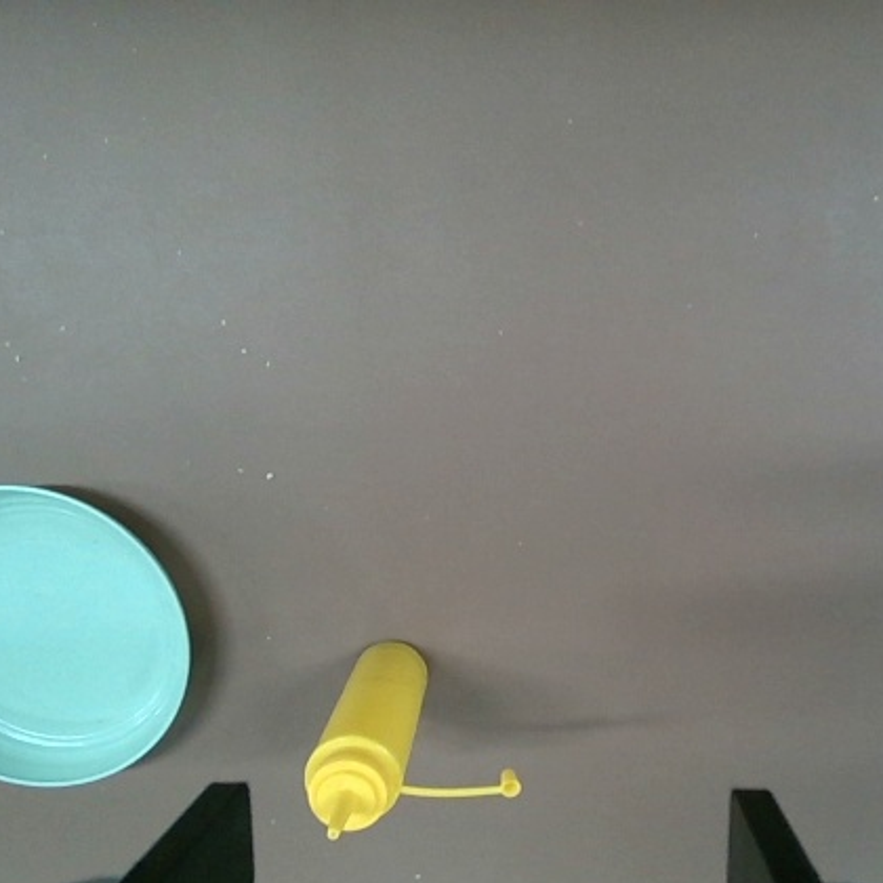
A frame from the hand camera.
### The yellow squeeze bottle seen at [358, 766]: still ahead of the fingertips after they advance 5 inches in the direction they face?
Yep.

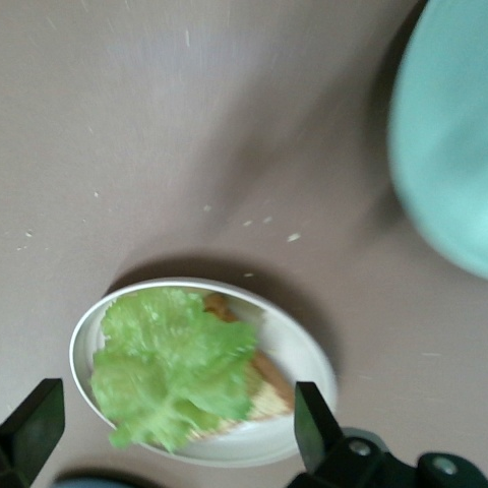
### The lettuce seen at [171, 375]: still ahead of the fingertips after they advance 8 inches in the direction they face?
Nope.

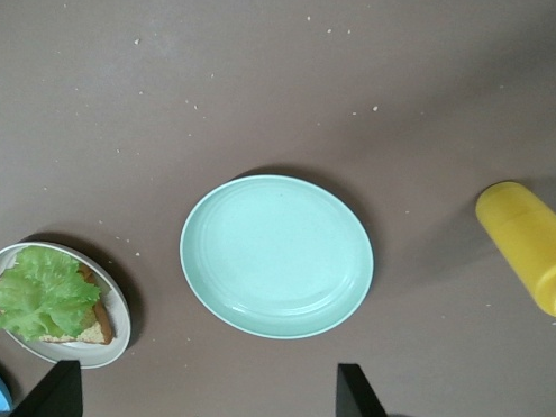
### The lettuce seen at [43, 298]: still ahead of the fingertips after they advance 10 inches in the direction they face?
Yep.

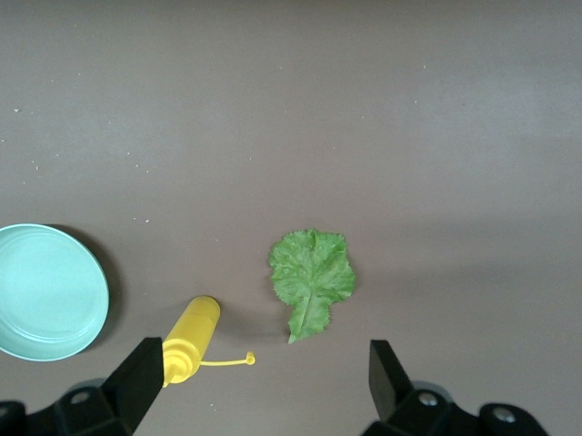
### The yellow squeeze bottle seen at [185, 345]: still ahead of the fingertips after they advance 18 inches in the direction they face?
Nope.

